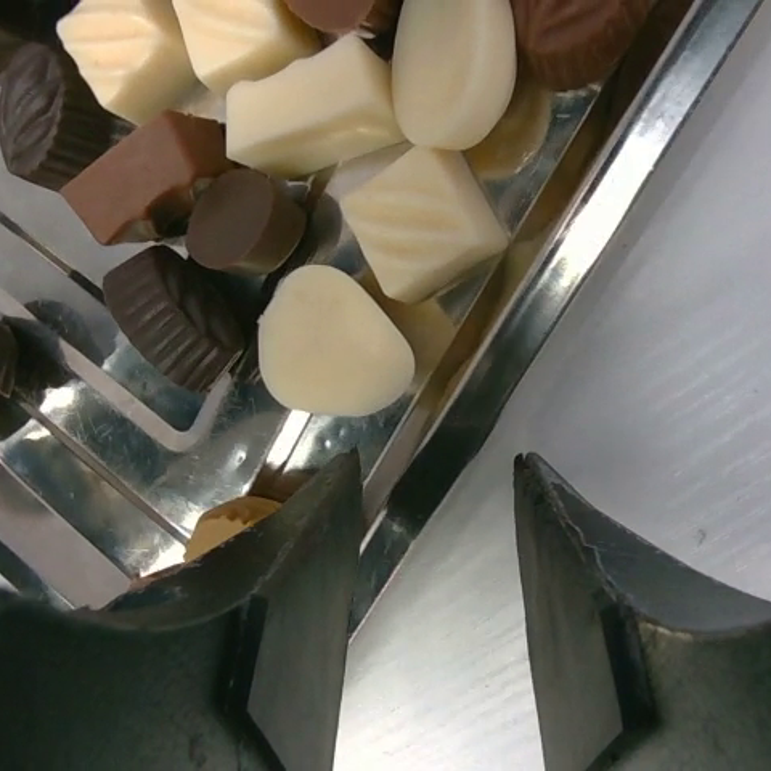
Q1. what depth is the brown oval chocolate seen at (244, 232) at
[a] 25 centimetres
[b] 15 centimetres
A1. [b] 15 centimetres

Q2. I'm about to grab the brown oval chocolate seen at (244, 232). How wide is it?
A2. 2 centimetres

Q3. what is distance of the brown cube seen at (132, 196) to the camera
[a] 15 centimetres
[b] 6 centimetres
[c] 9 centimetres
A3. [a] 15 centimetres

